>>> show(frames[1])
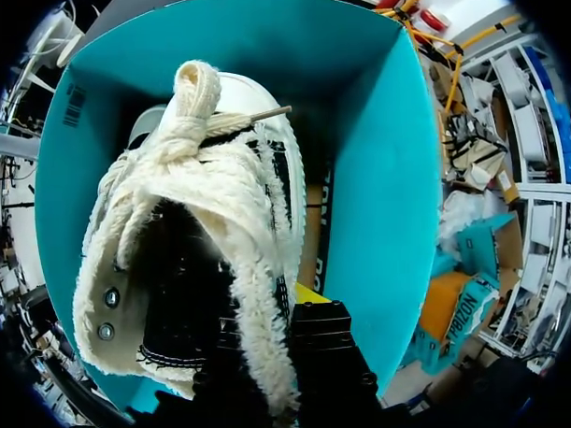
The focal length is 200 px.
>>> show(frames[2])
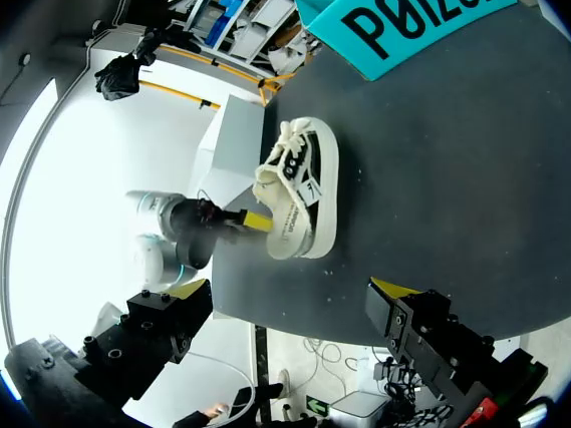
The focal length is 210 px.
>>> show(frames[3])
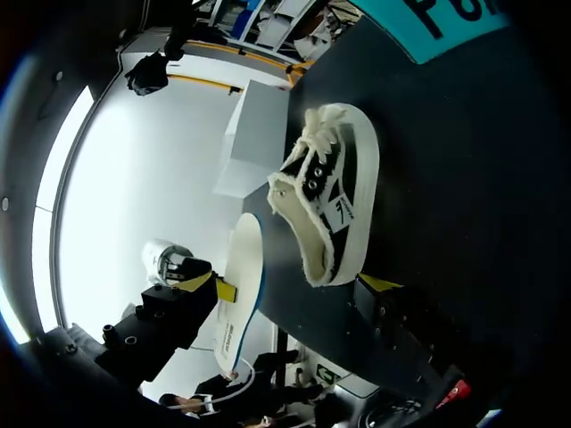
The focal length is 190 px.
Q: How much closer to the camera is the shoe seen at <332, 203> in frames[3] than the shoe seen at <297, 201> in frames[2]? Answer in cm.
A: 9.9 cm.
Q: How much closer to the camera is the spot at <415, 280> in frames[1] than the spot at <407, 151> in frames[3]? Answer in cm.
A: 8.4 cm.
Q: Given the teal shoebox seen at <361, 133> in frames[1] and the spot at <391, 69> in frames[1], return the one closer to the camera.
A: The spot at <391, 69> in frames[1].
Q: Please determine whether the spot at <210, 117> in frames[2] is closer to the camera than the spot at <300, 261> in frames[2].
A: No.
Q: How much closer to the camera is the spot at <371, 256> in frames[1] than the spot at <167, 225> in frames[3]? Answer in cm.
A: 122.4 cm.
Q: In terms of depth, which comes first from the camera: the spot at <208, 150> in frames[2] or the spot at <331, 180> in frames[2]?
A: The spot at <331, 180> in frames[2].
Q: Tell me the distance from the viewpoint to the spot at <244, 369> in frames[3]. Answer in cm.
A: 140.0 cm.
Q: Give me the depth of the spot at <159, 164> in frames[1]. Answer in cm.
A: 6.4 cm.
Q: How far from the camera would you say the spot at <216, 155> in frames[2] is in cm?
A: 52.6 cm.
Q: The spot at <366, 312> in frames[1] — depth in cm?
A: 13.2 cm.
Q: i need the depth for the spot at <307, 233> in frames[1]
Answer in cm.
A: 23.0 cm.
